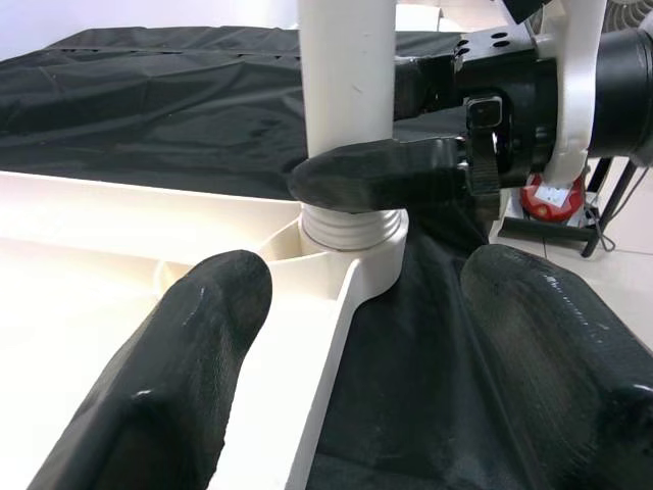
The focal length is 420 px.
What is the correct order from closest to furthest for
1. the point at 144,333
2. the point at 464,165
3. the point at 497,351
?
1. the point at 144,333
2. the point at 497,351
3. the point at 464,165

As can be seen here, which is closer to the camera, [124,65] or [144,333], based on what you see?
[144,333]

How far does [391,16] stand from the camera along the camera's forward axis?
6.24 inches

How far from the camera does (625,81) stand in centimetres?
14.0

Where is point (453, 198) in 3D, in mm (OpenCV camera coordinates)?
(46, -17, 153)

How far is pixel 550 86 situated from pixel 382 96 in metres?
0.06

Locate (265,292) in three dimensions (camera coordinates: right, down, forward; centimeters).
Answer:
(-1.5, 1.1, 9.8)

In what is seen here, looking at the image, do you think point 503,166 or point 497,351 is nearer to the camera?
point 497,351

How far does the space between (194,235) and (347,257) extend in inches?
3.36

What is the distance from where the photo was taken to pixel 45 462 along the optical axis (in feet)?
0.19

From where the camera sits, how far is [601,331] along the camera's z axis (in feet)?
0.20

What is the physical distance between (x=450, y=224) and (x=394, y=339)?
80 millimetres

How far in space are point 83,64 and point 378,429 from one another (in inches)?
16.71

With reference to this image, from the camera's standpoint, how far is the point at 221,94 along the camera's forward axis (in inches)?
13.61

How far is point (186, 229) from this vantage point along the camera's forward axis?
217mm

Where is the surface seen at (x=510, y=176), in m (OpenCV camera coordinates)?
(0.070, -0.027, 0.161)

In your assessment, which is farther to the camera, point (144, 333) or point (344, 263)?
point (344, 263)

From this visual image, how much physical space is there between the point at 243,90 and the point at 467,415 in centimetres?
30.8

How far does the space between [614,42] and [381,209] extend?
100 mm

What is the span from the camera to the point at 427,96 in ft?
0.64

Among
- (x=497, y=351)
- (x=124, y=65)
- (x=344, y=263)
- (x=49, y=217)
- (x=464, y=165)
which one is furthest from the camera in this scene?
(x=124, y=65)

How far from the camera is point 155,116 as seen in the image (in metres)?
0.32

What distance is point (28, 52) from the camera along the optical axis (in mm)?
479
